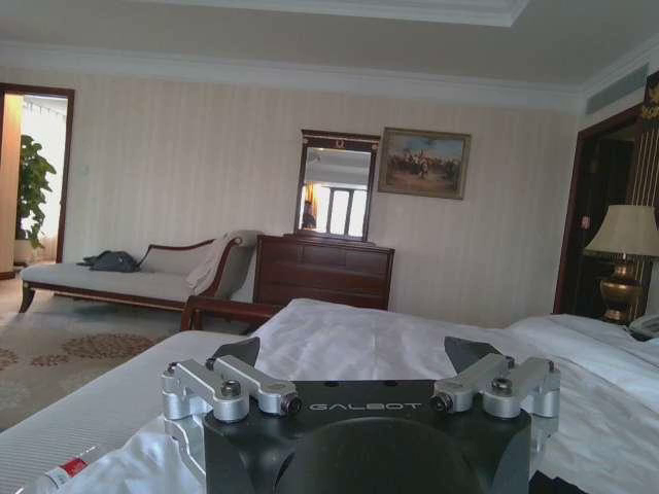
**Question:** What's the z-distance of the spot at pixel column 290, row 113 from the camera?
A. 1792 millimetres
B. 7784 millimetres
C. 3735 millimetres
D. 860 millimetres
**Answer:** C

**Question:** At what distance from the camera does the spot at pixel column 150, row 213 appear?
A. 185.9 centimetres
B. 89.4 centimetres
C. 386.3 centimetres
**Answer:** C

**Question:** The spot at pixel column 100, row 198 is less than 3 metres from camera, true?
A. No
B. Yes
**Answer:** A

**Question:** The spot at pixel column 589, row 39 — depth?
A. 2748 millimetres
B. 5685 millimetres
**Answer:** A

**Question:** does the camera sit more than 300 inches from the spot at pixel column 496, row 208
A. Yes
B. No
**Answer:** B

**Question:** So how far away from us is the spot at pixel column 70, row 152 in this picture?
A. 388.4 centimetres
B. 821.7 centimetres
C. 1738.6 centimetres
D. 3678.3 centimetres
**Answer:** A

